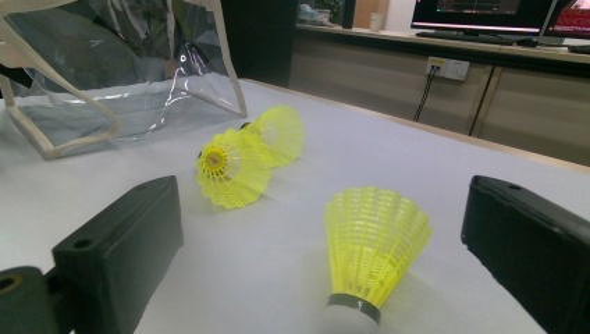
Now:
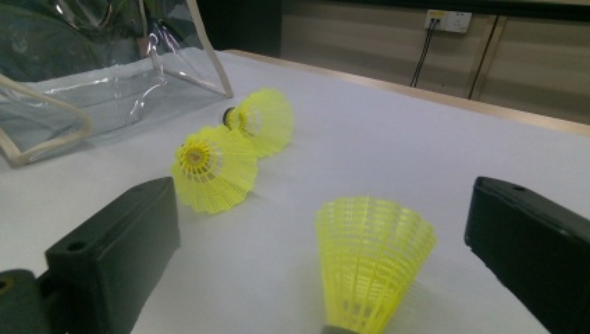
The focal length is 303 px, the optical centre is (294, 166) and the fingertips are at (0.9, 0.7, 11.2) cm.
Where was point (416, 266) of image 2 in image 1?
[413, 250]
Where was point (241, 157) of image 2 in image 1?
[256, 162]
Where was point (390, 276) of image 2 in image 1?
[390, 254]
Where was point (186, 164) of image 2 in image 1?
[206, 165]
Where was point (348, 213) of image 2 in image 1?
[355, 200]
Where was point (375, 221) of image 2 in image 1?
[378, 208]
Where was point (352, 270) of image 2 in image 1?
[357, 248]
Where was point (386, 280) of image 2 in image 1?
[386, 257]
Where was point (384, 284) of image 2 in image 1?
[385, 260]
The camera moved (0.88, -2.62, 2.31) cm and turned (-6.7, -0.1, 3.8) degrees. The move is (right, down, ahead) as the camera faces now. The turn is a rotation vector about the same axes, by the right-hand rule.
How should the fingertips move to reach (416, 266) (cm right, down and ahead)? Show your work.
In image 1: (413, 250)
Lens distortion: small
With the camera's turn undone = (413, 250) rotated by (6.7, 0.1, -3.8) degrees = (415, 205)
Parallax in y = 205 - 266 = -61 px
Pixels from centre = 205 - 166 = 39 px
Depth = (focal length · move down - pixels from centre · move ahead) / parallax = (303 · (-2.62) - 39 · 2.31) / (-61) = (-793.86 - 90.09) / (-61) = -883.95 / (-61) = 14.5 cm
Right of the camera = (x - centre x) · depth / focal length = (416 - 294) · 14.5 / 303 = 5.8 cm
Down from the camera = (y - centre y) · depth / focal length = (266 - 166) · 14.5 / 303 = 4.8 cm
From the fingertips = (right, down, depth) - fingertips = (5.8, 4.8, 14.5) - (0.9, 0.7, 11.2) = (4.9, 4.1, 3.3) cm
Is that point where the fingertips would close? no
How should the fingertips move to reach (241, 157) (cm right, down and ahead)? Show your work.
In image 1: (256, 162)
Lens distortion: small
With the camera's turn undone = (256, 162) rotated by (6.7, 0.1, -3.8) degrees = (255, 129)
Parallax in y = 129 - 157 = -28 px
Pixels from centre = 129 - 166 = -37 px
Depth = (focal length · move down - pixels from centre · move ahead) / parallax = (303 · (-2.62) - (-37) · 2.31) / (-28) = (-793.86 - (-85.47)) / (-28) = -708.39 / (-28) = 25.3 cm
Right of the camera = (x - centre x) · depth / focal length = (241 - 294) · 25.3 / 303 = -4.4 cm
Down from the camera = (y - centre y) · depth / focal length = (157 - 166) · 25.3 / 303 = -0.8 cm
From the fingertips = (right, down, depth) - fingertips = (-4.4, -0.8, 25.3) - (0.9, 0.7, 11.2) = (-5.3, -1.5, 14.1) cm
Is that point where the fingertips would close? no
